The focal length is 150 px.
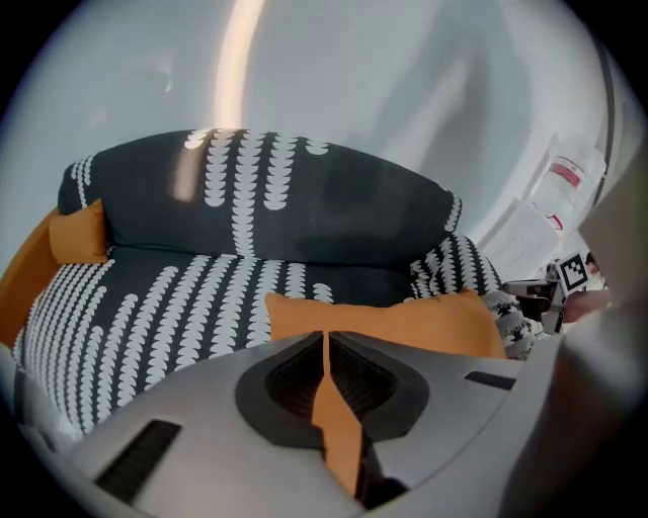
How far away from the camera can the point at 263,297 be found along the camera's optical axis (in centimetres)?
31.4

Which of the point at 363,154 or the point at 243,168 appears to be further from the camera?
the point at 363,154

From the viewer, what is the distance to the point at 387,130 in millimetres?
290

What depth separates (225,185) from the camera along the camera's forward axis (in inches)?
10.49

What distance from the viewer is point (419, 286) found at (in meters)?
0.47

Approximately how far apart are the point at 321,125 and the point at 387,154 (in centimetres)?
18.1

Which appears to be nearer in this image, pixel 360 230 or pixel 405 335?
pixel 405 335

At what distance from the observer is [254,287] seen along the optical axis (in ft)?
1.07

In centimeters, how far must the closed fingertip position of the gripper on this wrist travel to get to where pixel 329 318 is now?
8.2

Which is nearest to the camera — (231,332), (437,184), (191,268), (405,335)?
(405,335)

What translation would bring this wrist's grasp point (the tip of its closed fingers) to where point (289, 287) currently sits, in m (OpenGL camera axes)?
(-0.096, -0.013, -0.240)

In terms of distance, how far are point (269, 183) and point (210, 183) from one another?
13.1 centimetres

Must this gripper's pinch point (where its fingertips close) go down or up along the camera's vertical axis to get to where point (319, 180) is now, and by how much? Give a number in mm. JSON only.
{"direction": "up", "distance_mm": 224}

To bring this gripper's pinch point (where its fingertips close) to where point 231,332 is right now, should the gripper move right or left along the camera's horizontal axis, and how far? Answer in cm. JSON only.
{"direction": "left", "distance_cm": 18.6}

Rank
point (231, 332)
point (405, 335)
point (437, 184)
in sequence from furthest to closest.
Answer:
point (437, 184), point (231, 332), point (405, 335)

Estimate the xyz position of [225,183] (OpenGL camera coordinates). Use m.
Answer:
(-0.211, 0.159, -0.265)

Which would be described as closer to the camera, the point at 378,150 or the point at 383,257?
the point at 378,150

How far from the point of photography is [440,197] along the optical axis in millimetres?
386

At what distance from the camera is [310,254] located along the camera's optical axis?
0.40 metres

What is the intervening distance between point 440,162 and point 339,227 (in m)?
0.38

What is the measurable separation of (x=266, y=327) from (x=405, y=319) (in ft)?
0.80

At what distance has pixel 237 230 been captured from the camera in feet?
1.04

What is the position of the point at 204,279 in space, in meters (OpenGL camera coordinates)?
(-0.288, -0.047, -0.301)

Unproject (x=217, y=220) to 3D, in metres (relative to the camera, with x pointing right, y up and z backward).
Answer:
(-0.247, 0.090, -0.296)

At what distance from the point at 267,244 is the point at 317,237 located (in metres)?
0.12

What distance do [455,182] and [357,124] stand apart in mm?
386

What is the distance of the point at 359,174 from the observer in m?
0.32
